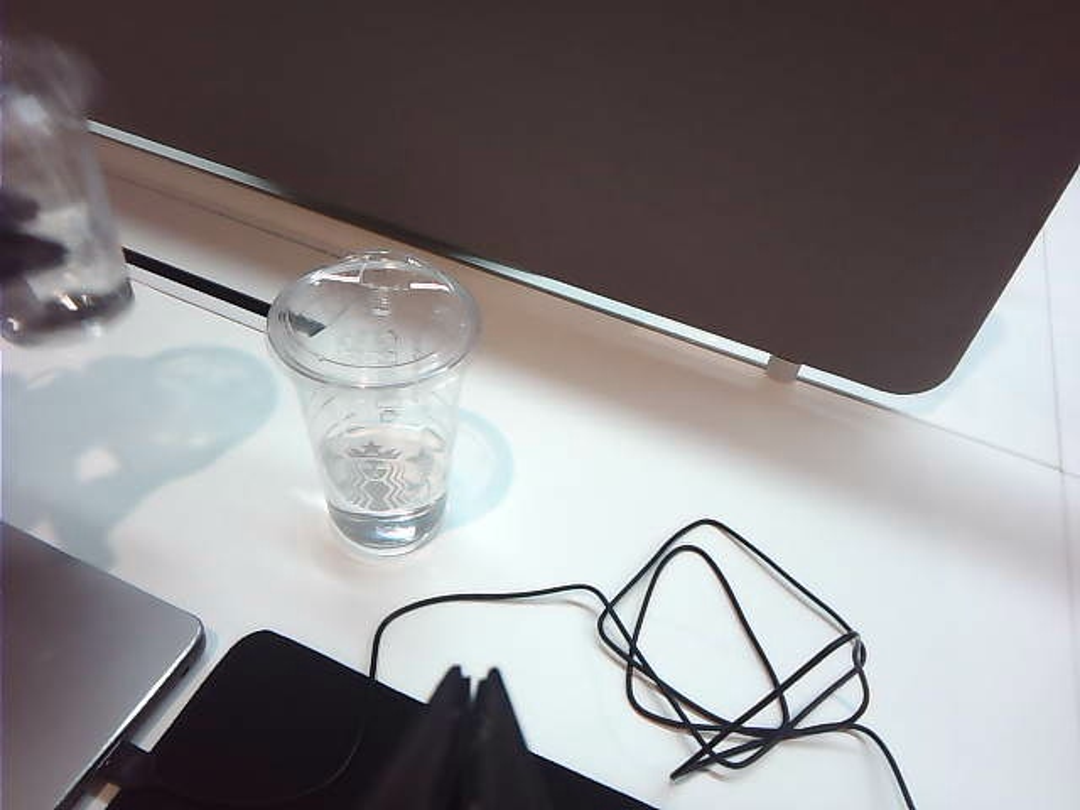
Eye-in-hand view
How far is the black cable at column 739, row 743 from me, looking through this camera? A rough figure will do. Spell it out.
Thirty-eight centimetres

